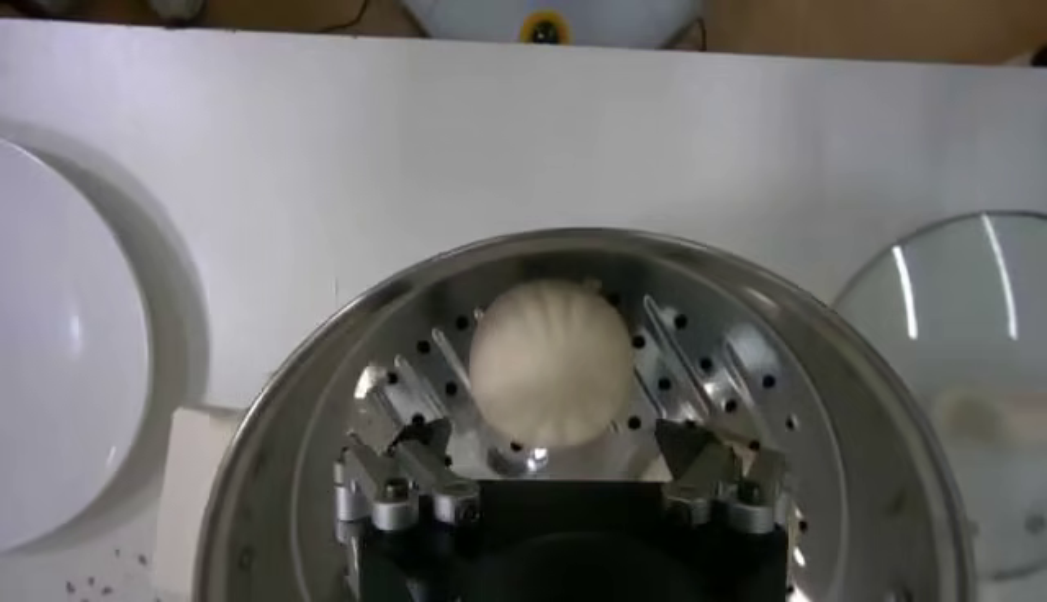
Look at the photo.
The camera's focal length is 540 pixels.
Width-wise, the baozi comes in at 7.3cm.
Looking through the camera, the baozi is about 22.0cm away.
